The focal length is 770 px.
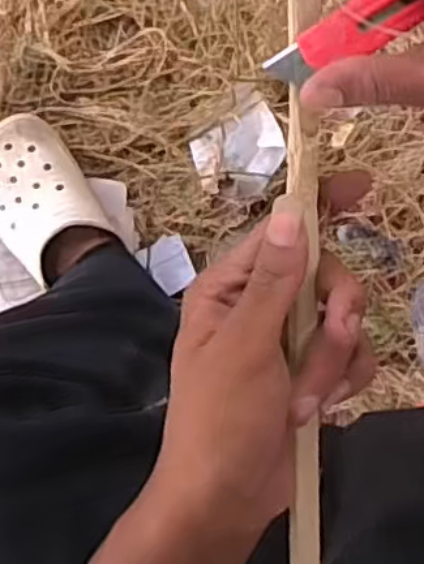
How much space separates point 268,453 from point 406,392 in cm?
52.2

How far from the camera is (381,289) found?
79.4cm

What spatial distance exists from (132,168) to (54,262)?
4.90 inches

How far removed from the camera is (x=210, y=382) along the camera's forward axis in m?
0.299

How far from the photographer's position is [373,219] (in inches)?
30.44

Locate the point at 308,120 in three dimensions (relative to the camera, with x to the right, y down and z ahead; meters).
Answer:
(0.038, -0.064, 0.299)

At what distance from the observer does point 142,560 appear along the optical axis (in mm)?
329

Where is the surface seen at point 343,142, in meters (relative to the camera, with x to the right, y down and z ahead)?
(0.136, -0.144, 0.772)

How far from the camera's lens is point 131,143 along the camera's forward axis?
0.814 metres

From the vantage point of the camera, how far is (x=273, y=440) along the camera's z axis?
30.4 centimetres

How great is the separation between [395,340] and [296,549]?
0.489 meters

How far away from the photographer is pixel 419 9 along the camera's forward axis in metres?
0.283

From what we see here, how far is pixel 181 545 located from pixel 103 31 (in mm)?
613

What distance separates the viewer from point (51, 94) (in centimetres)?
81.8

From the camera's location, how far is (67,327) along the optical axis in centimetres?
61.4

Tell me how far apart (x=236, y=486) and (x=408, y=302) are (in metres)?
0.526

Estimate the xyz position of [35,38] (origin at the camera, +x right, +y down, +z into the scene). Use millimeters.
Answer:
(-183, -256, 805)
